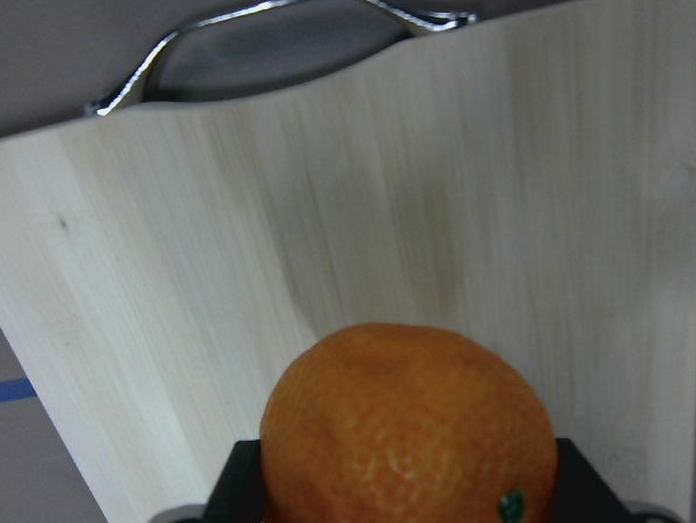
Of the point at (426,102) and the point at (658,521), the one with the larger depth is the point at (426,102).
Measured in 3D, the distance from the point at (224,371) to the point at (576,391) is 12.6 cm.
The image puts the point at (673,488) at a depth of 20.1 cm.
